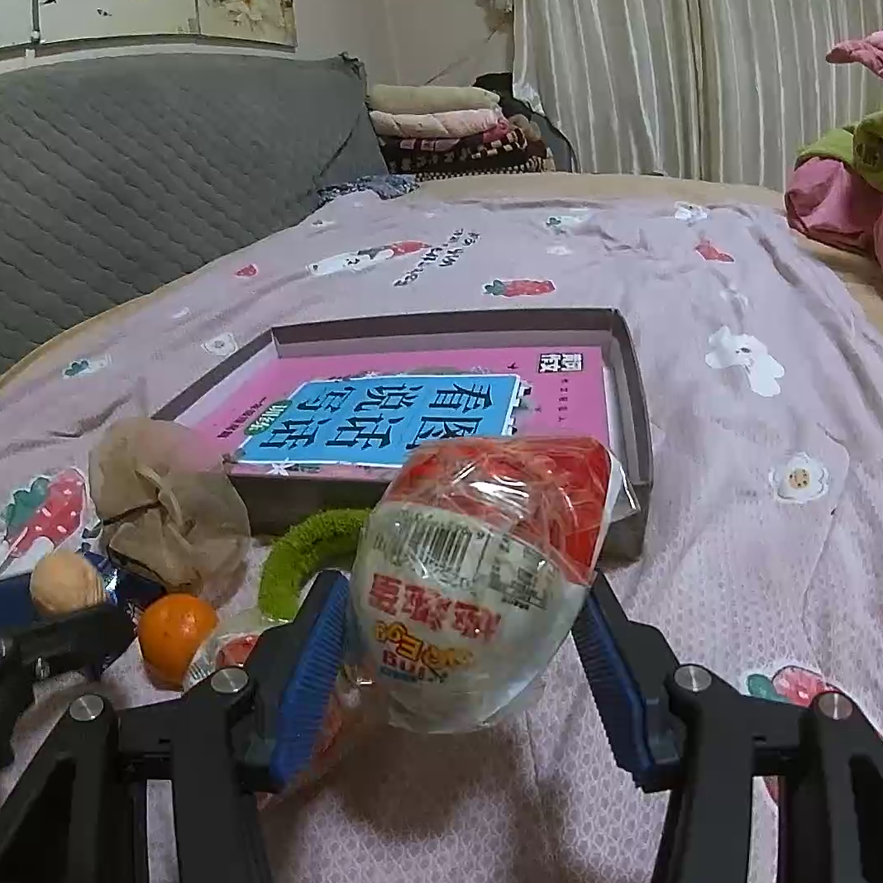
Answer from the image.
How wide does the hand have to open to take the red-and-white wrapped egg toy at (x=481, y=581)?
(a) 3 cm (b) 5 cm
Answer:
(b)
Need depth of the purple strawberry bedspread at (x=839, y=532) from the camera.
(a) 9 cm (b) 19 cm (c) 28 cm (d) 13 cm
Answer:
(b)
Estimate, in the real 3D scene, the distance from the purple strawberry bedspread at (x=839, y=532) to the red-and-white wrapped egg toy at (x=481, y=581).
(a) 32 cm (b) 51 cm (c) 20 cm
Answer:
(c)
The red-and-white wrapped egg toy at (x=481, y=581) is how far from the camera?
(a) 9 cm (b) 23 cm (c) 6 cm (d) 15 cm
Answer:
(a)
